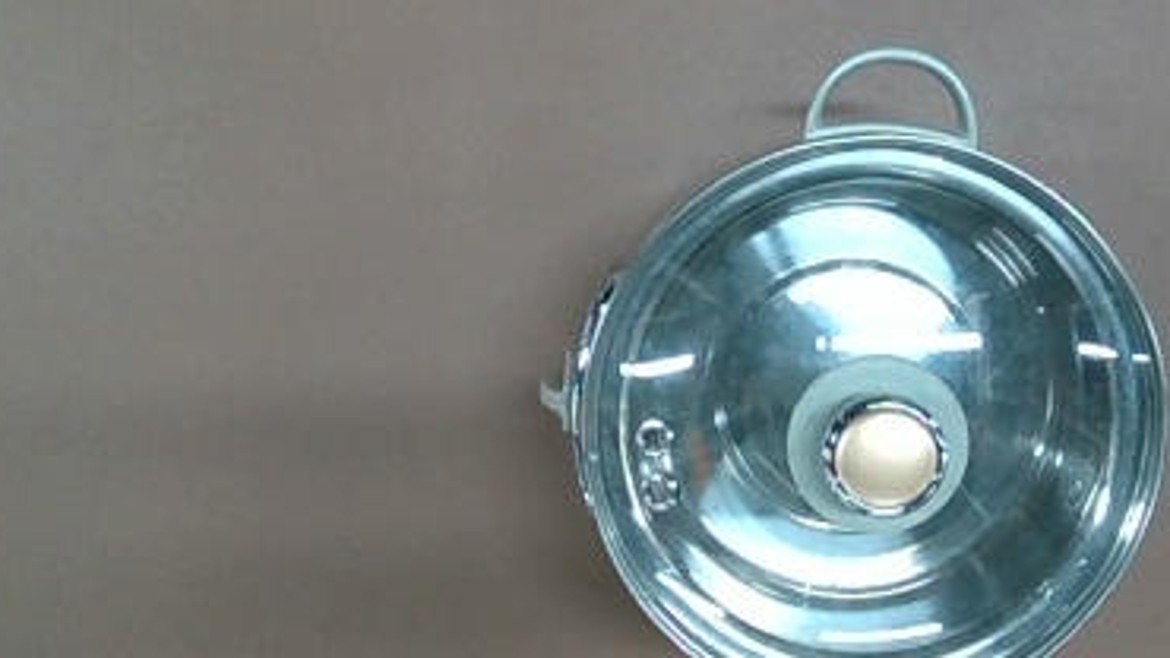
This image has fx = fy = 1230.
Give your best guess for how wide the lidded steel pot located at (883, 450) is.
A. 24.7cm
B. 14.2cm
A.

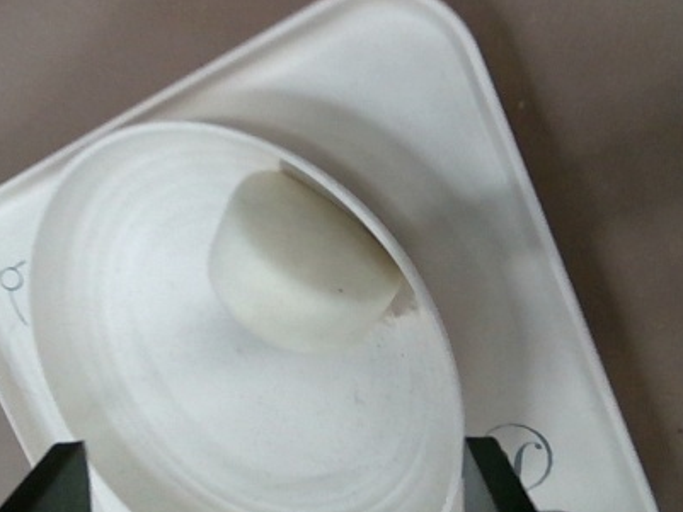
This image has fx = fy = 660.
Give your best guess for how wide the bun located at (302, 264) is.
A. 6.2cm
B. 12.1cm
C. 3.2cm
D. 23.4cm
A.

